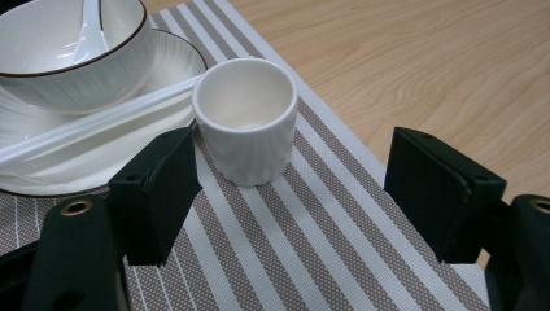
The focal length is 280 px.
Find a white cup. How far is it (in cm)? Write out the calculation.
Position in the image: (245, 92)
Edges: (244, 58), (244, 184)
Apparent span = 184 - 58 = 126 px
True span ≈ 8.5 cm
Distance from the camera = focal length * true span / apparent span = 280 * 8.5 / 126 = 18.9 cm
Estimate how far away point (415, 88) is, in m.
0.27
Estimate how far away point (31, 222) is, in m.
0.20
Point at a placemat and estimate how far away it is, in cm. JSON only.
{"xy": [300, 242], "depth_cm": 18.6}
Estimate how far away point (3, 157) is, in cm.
18.2
